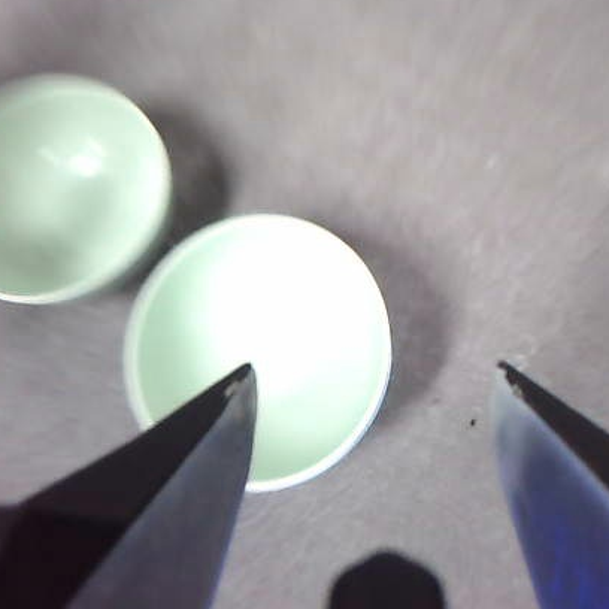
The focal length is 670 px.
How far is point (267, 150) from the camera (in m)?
0.450
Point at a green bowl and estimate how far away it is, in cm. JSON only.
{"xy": [266, 290], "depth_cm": 41.0}
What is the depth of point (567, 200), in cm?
42.9
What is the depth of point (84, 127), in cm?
42.5
